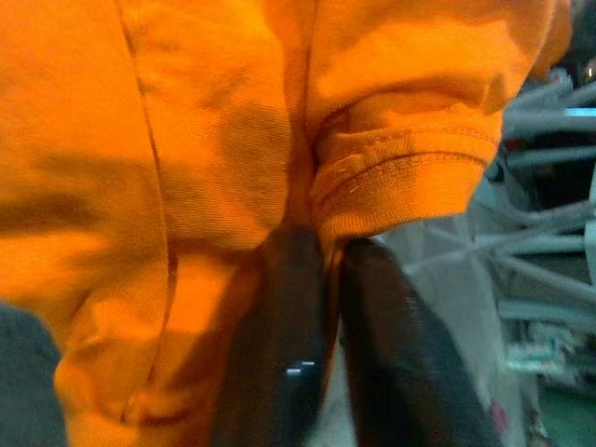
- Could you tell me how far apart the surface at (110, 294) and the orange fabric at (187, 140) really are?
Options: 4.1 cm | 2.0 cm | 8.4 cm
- 4.1 cm
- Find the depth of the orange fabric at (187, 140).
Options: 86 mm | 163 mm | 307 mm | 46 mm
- 86 mm
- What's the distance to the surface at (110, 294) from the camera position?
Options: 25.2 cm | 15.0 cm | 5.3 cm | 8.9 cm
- 8.9 cm
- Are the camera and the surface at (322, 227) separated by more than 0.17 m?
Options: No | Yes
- No
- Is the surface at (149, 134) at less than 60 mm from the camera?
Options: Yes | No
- No
